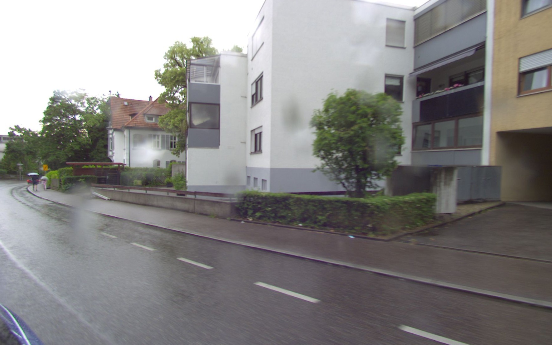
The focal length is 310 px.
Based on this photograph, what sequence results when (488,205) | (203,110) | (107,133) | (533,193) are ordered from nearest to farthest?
(488,205) < (533,193) < (203,110) < (107,133)

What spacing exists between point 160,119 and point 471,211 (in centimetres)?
3275

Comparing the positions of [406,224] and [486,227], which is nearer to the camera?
[406,224]

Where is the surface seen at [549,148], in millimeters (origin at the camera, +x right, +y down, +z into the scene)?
(11335, -960, 13321)

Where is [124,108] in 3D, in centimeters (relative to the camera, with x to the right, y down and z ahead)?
(-2299, -944, 4644)

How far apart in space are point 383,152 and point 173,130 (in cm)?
3147

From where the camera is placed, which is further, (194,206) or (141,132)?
(141,132)

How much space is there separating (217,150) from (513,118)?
14.8m

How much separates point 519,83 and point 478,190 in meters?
4.13

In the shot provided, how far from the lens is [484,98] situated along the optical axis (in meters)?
12.9

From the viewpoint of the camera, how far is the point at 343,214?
8079 millimetres

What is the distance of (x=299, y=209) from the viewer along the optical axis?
8472 mm

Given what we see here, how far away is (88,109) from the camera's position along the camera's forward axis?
51.4 metres

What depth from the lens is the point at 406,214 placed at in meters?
7.47

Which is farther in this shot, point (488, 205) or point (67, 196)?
point (67, 196)

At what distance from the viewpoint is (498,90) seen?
12.4 meters

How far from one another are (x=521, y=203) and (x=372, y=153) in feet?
23.4

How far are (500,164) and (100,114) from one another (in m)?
56.4

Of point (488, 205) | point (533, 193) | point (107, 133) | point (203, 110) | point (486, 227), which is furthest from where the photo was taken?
point (107, 133)

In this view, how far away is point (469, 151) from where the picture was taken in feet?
44.8

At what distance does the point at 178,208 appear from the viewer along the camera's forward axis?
11.8 meters

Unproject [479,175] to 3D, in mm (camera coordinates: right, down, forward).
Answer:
(7321, 119, 11525)

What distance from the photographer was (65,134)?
155 ft
